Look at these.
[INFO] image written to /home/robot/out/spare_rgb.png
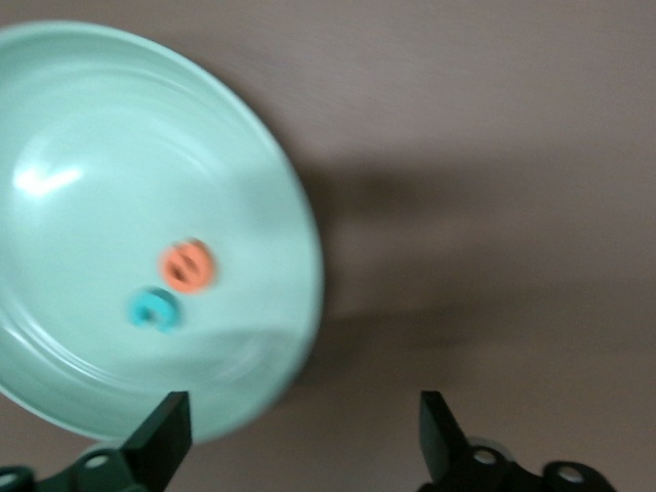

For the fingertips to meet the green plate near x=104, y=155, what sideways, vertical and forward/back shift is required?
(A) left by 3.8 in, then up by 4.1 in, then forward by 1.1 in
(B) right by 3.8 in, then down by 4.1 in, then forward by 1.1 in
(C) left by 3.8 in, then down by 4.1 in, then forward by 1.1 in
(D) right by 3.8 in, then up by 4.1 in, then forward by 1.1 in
A
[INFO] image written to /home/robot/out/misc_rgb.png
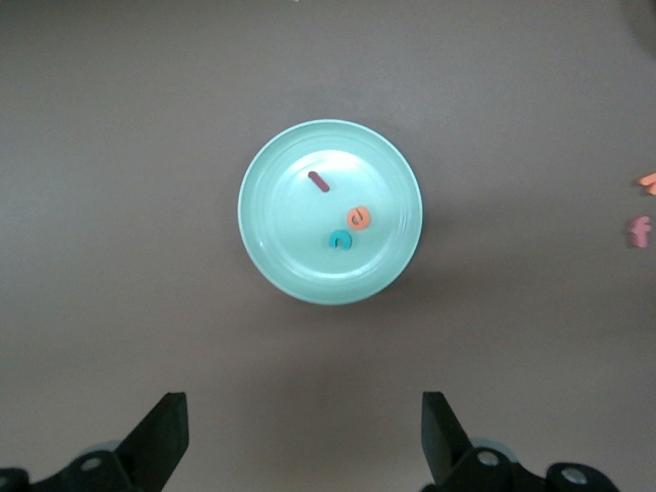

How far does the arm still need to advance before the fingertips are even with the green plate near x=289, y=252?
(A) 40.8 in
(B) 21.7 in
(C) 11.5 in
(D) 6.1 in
C
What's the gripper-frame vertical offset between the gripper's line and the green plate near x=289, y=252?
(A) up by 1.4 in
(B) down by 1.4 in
A
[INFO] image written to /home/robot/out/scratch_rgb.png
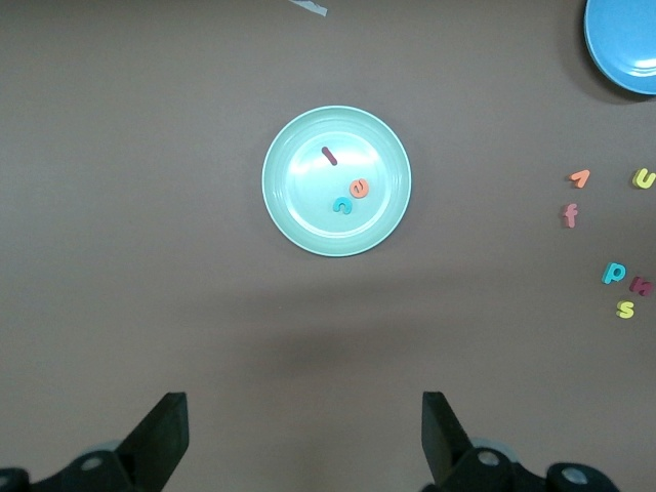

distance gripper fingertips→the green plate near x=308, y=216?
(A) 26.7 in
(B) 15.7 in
B
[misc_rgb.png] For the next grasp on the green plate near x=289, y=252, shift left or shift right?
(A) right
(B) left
B
